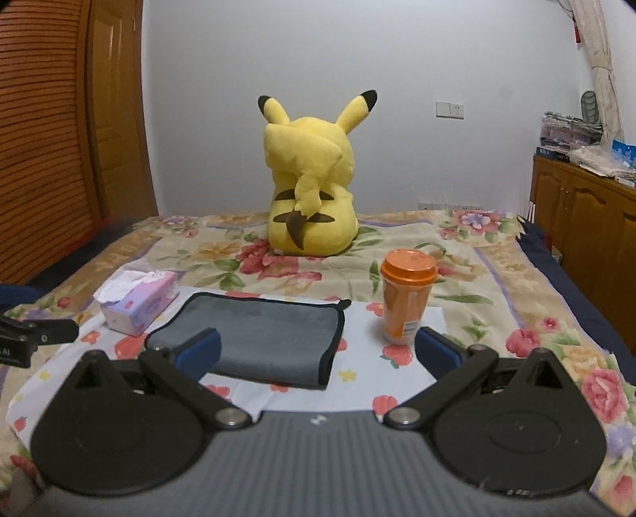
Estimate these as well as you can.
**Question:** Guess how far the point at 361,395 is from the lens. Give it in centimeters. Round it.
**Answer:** The point at 361,395 sits about 35 centimeters away.

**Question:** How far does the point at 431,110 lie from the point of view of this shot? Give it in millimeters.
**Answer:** Depth: 1435 millimeters.

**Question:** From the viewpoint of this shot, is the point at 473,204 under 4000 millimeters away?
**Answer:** Yes.

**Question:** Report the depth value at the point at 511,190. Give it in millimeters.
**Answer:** Its depth is about 1539 millimeters.

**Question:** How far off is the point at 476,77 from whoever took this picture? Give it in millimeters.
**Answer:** Somewhere near 1279 millimeters.

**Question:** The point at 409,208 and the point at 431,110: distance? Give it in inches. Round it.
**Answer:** Approximately 24 inches.

